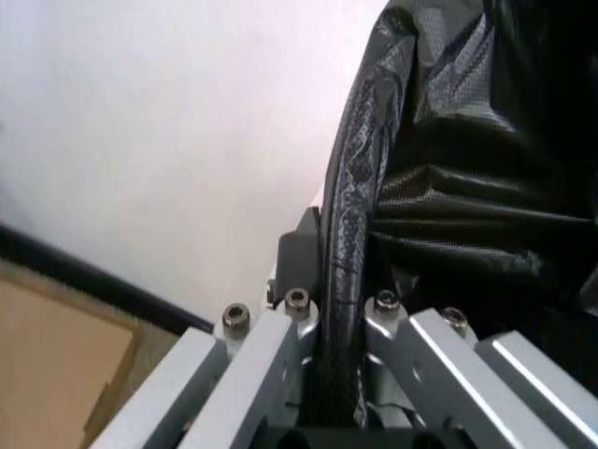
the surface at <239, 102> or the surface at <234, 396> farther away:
The surface at <239, 102>.
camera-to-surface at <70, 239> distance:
0.475 m.
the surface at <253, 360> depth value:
0.071 m.
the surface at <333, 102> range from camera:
0.350 m.
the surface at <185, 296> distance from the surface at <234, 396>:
0.478 m.
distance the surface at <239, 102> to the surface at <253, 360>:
0.324 m.
